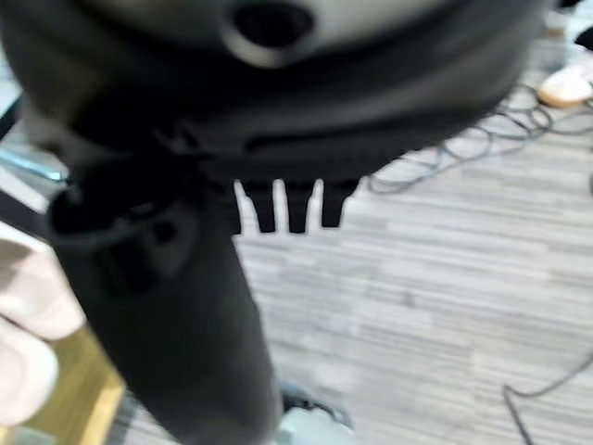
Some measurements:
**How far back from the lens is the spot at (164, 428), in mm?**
roughly 75 mm

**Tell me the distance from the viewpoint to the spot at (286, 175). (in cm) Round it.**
roughly 6 cm

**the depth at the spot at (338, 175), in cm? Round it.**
roughly 7 cm

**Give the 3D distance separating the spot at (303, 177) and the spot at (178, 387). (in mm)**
roughly 58 mm

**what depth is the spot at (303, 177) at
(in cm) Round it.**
roughly 7 cm

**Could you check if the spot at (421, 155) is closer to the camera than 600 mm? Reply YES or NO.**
NO

